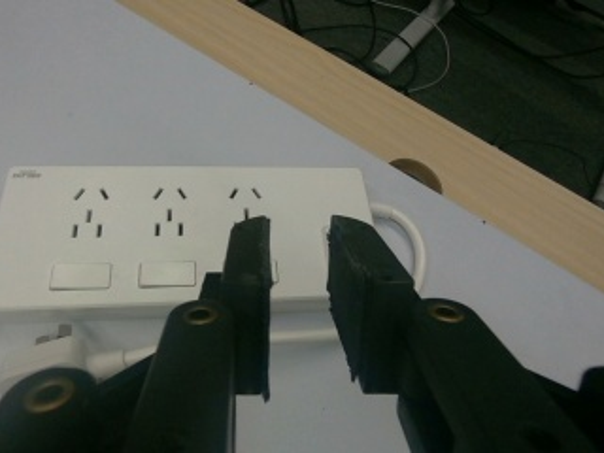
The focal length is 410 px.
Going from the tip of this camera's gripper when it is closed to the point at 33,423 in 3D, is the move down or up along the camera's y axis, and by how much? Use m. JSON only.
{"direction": "down", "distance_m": 0.019}

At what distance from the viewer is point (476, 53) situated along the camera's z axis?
1512mm

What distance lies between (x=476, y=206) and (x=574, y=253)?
0.081 m

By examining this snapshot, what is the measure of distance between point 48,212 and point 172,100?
129 millimetres

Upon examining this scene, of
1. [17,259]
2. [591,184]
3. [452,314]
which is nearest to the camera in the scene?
[452,314]

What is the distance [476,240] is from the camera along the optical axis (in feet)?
0.963

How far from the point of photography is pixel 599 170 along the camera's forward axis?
52.89 inches

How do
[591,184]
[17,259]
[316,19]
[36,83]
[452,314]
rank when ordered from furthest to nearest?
[316,19]
[591,184]
[36,83]
[17,259]
[452,314]

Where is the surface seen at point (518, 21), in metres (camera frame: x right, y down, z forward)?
(0.832, -0.795, 1.663)

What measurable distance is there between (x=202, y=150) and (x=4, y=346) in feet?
0.550

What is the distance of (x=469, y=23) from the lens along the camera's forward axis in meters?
1.595

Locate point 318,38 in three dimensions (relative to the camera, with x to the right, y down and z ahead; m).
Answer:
(0.052, -0.643, 1.410)

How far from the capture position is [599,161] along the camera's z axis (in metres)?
1.364

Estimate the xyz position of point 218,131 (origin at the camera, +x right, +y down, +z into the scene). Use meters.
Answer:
(-0.061, -0.070, 0.295)

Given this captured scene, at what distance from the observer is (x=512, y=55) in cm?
154.7

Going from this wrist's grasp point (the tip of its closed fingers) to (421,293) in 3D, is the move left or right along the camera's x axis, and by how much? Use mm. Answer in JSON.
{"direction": "right", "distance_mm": 76}

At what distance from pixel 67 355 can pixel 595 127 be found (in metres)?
1.700

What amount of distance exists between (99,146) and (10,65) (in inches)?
4.10

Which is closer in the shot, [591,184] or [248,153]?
[248,153]

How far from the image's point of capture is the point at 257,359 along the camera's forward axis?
78 mm

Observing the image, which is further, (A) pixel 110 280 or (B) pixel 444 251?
(B) pixel 444 251

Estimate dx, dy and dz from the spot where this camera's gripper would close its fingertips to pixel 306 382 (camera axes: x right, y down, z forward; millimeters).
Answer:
(4, 79, 114)

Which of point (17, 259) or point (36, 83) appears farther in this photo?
point (36, 83)

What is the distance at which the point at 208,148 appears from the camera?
0.940ft

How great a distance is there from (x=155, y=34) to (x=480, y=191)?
297 mm

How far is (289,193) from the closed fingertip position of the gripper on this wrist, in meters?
0.143

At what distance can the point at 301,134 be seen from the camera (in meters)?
0.309
